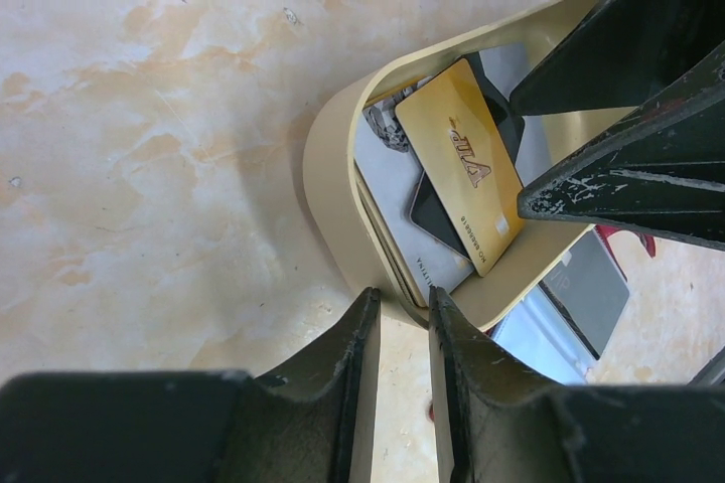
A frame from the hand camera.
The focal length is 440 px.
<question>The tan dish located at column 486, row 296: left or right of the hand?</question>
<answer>right</answer>
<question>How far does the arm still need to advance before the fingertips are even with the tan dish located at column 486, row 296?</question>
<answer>around 1.8 centimetres</answer>
